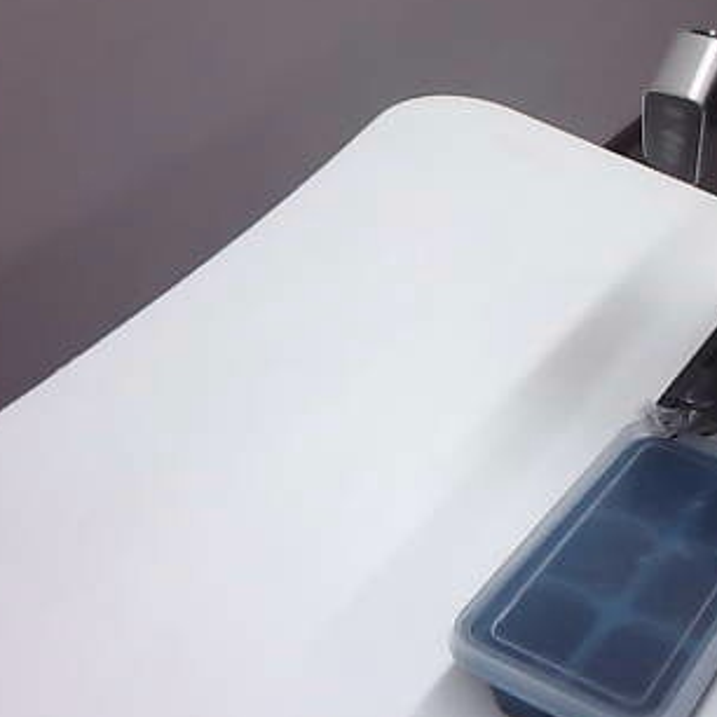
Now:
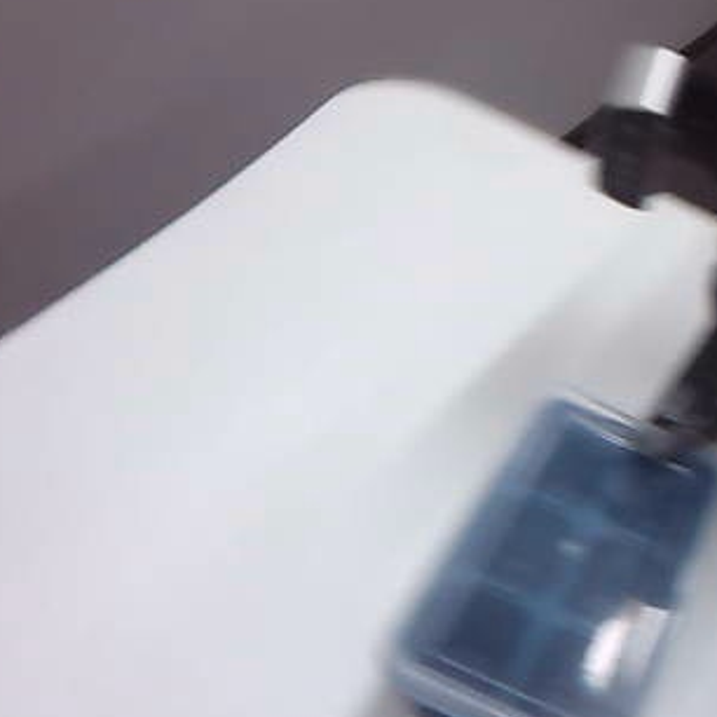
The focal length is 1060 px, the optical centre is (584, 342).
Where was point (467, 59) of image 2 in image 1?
[510, 73]
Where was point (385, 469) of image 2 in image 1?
[445, 473]
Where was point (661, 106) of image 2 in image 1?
[702, 97]
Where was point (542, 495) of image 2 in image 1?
[600, 492]
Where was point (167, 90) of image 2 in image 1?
[220, 117]
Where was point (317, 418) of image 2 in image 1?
[377, 425]
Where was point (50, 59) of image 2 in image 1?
[108, 92]
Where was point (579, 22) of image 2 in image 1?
[620, 30]
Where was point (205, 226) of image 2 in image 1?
[262, 243]
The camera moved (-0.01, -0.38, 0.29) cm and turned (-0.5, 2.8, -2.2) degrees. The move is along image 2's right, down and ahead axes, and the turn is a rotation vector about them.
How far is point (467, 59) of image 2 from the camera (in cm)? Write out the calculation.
Match in image 1: (510, 73)
Lens distortion: small
Without the rotation = (510, 73) rotated by (0.5, -2.8, 2.2) degrees = (468, 58)
Shift in x = 468 - 467 = 1 px, too small to triangulate
Depth by eye ~ 137.4 cm
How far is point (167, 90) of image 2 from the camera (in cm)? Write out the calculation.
Match in image 1: (220, 117)
Lens distortion: small
Without the rotation = (220, 117) rotated by (0.5, -2.8, 2.2) degrees = (170, 88)
Shift in x = 170 - 167 = 3 px, too small to triangulate
Depth by eye ~ 90.1 cm
